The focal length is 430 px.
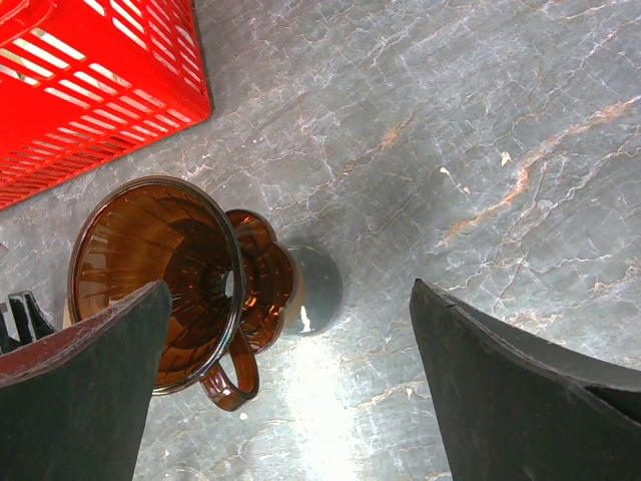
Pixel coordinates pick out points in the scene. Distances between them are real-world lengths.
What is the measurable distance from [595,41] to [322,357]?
1.107 ft

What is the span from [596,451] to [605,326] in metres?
0.311

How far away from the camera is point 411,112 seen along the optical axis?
385 mm

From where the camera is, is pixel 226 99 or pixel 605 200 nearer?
pixel 605 200

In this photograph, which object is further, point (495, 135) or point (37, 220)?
point (37, 220)

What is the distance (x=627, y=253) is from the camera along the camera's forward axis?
324 mm

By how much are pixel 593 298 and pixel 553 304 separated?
0.027m

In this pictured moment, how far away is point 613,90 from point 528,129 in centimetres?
6.3

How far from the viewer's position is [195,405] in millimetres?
422

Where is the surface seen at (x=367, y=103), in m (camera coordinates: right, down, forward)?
(0.042, -0.125, 0.399)

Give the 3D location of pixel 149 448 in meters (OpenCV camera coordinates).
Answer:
(-0.177, 0.215, 0.434)

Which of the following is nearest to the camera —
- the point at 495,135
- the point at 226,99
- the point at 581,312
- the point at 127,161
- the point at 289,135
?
the point at 581,312

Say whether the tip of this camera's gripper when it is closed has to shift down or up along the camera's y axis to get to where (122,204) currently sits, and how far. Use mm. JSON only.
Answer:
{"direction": "up", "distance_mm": 36}

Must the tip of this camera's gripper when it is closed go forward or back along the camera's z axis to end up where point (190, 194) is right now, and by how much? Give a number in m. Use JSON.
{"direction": "forward", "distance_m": 0.055}

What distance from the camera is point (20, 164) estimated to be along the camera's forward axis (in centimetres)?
41.9

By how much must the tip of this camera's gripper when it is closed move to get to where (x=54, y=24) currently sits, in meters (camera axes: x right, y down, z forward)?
(-0.149, -0.148, 0.100)

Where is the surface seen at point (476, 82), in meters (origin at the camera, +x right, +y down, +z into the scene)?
(0.130, -0.133, 0.370)

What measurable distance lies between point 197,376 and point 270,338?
73 mm

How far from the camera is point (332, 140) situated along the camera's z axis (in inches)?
15.98

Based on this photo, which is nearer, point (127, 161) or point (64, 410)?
point (64, 410)

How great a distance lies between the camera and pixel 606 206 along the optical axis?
33.1cm

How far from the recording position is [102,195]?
0.490 meters

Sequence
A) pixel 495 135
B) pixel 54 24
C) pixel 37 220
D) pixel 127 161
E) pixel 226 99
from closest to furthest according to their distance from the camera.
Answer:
pixel 54 24 < pixel 495 135 < pixel 226 99 < pixel 127 161 < pixel 37 220

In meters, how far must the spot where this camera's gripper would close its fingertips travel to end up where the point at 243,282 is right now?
0.049

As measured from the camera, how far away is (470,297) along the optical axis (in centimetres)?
35.4

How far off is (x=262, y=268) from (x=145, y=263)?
0.069 meters

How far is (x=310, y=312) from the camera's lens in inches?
15.47
